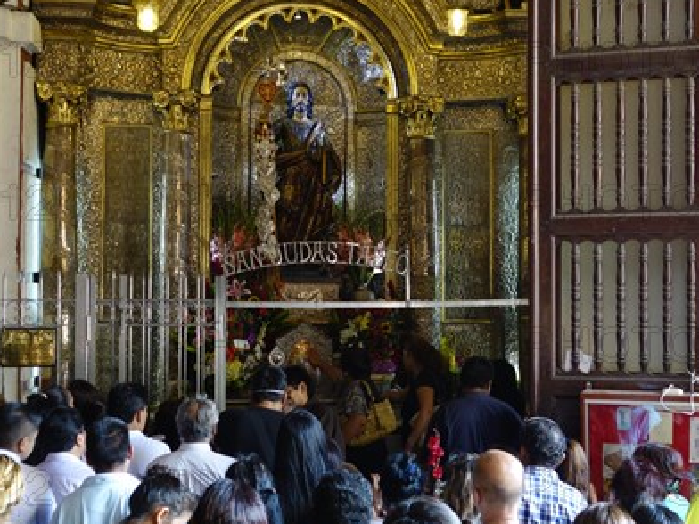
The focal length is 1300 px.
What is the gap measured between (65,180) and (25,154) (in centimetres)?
60

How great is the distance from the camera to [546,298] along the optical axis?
737cm

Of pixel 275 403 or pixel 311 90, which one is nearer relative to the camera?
pixel 275 403

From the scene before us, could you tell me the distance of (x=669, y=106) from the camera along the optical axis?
7.23 metres

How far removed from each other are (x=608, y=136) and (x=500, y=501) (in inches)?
146

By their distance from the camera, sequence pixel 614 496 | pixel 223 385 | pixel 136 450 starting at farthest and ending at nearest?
pixel 223 385 > pixel 136 450 > pixel 614 496

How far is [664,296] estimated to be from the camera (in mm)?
7174

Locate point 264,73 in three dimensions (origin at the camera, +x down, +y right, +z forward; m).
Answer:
(-2.04, -0.92, 14.09)

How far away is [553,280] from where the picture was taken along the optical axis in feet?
24.2

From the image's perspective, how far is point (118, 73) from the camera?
42.8ft

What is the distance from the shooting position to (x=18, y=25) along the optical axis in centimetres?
1181

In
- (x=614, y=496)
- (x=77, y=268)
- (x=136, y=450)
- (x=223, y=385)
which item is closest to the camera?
(x=614, y=496)

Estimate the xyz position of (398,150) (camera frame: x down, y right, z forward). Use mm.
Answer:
(-1155, 508, 13479)

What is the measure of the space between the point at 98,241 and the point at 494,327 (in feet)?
13.2

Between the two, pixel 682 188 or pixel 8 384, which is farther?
pixel 8 384

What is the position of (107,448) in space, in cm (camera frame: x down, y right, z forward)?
(70, -91, 489)

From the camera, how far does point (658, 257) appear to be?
7.22 meters

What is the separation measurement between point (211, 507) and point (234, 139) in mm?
10744

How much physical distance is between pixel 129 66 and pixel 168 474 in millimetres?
9462

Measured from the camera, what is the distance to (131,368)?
12581mm

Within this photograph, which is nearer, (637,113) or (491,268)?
(637,113)

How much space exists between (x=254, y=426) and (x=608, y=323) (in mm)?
2148

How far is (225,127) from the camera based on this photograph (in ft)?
45.9
